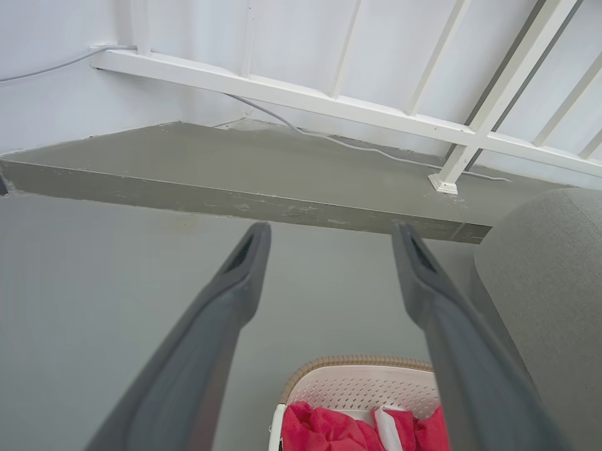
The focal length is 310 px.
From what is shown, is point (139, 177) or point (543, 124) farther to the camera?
point (543, 124)

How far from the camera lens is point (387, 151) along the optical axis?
0.939m

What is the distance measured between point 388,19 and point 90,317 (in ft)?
3.021

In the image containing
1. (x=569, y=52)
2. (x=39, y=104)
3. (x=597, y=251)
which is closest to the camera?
(x=597, y=251)

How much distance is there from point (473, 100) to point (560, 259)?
66.8 centimetres

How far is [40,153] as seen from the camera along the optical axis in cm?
59.8

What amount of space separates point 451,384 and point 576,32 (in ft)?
3.692

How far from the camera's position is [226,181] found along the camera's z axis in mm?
668

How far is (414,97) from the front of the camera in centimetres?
68.4

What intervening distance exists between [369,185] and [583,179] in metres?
0.845

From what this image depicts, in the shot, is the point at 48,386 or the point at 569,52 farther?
the point at 569,52

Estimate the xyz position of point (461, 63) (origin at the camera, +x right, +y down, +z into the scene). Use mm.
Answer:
(467, -472, 839)

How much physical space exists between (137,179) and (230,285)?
619 millimetres

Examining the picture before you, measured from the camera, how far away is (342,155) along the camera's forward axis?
0.858 meters

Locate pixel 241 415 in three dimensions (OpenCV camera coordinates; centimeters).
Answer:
(-8.4, 27.0, 44.2)

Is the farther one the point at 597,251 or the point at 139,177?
the point at 139,177

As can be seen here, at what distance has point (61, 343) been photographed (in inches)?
17.91

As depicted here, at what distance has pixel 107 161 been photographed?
628mm

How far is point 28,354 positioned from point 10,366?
2.3 centimetres

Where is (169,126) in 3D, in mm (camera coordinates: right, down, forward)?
(-326, -246, 771)

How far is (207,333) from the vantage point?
7.5 cm

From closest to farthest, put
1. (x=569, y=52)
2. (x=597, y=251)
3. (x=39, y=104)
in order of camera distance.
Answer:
(x=597, y=251), (x=39, y=104), (x=569, y=52)

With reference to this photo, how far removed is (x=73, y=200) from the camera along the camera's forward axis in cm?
63.6
